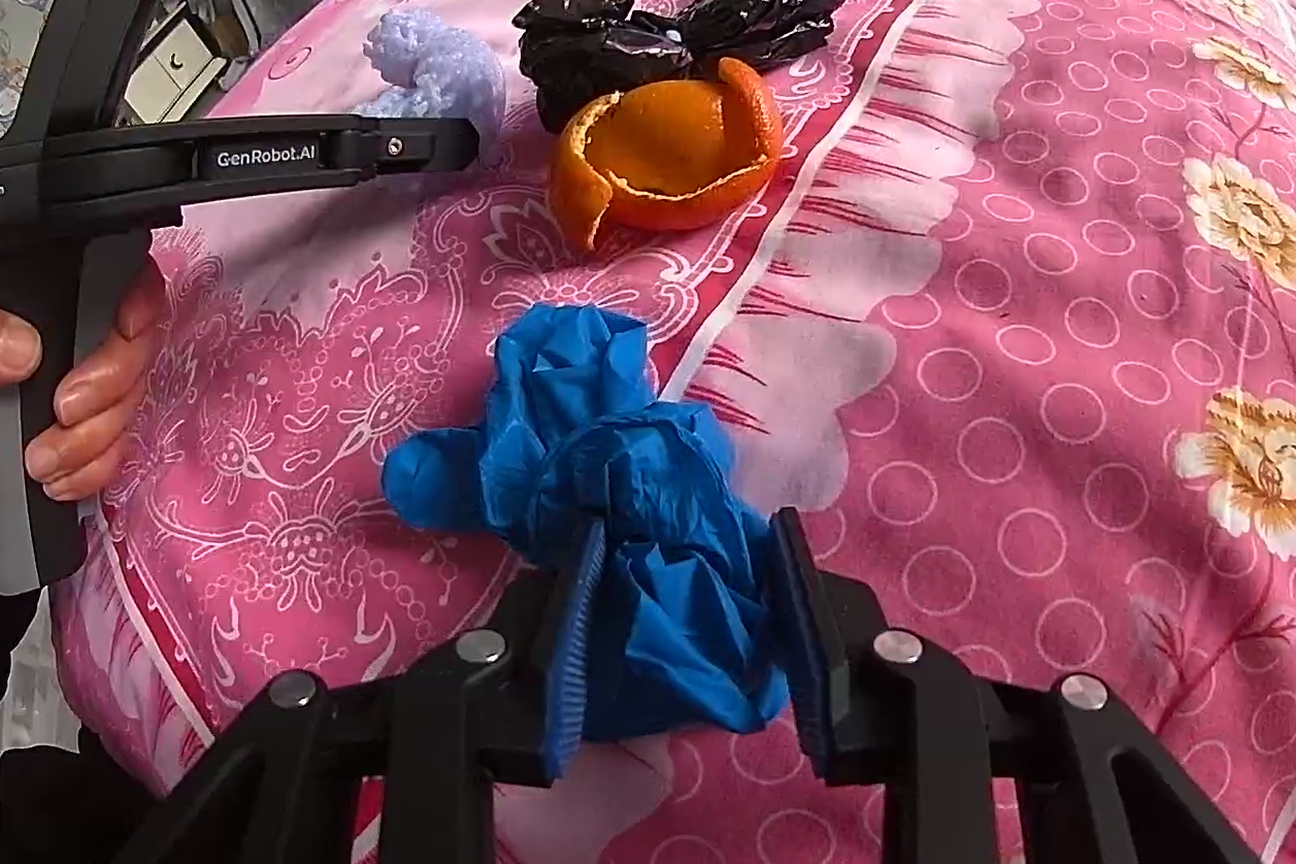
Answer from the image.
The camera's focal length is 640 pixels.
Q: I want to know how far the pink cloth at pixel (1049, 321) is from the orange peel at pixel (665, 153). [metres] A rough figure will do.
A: 0.11
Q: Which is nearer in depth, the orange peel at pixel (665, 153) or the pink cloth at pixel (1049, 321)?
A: pink cloth
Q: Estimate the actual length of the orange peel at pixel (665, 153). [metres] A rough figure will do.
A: 0.07
